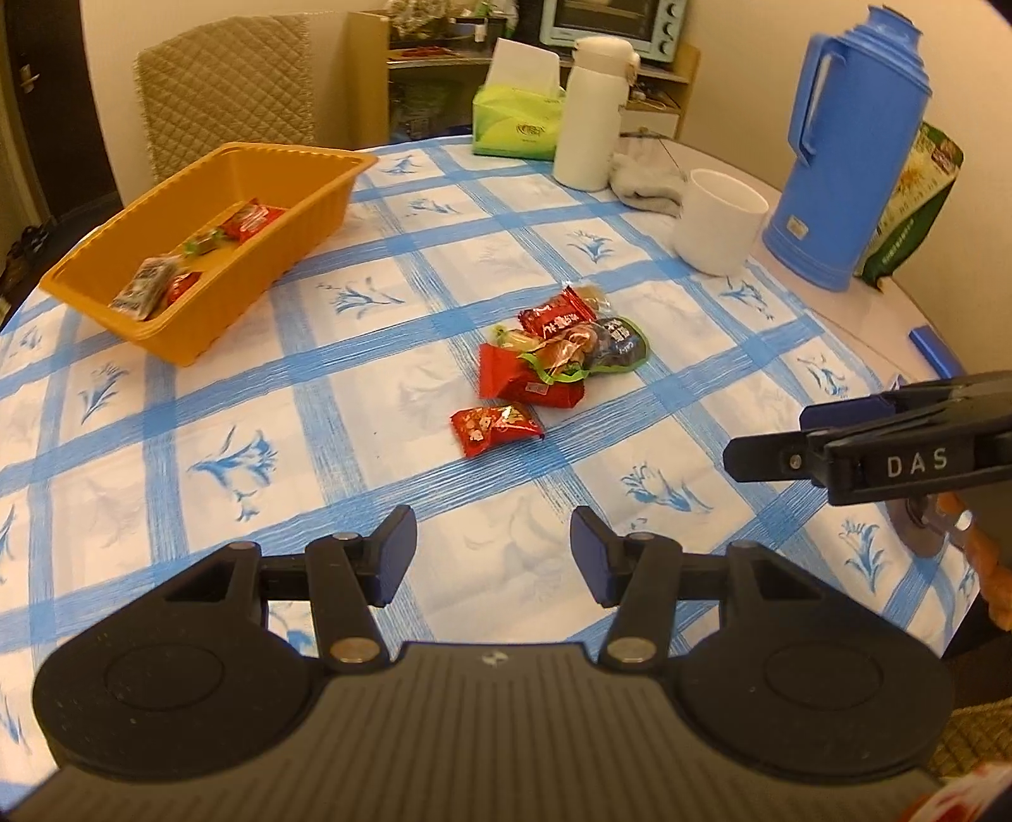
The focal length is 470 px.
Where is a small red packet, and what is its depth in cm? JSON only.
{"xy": [497, 429], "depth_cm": 25.9}
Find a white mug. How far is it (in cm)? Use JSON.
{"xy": [721, 219], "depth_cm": 36.4}
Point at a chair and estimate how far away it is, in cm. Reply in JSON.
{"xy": [228, 83], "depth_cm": 77.1}
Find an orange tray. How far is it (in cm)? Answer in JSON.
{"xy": [298, 209], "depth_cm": 31.1}
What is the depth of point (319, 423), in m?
0.272
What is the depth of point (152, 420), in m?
0.258
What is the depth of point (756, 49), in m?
0.829
